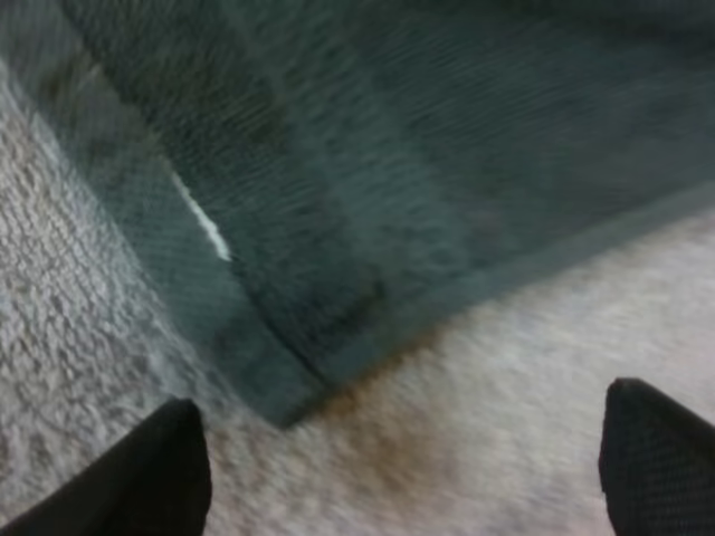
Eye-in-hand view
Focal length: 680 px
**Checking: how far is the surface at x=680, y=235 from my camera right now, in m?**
~0.175 m

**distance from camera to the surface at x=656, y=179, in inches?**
~6.8 in

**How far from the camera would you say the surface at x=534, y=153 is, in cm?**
~16.4 cm

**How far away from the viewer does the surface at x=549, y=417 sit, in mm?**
~165 mm

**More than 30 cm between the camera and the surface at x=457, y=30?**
no

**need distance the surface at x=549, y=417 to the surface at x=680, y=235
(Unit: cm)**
~5.9 cm

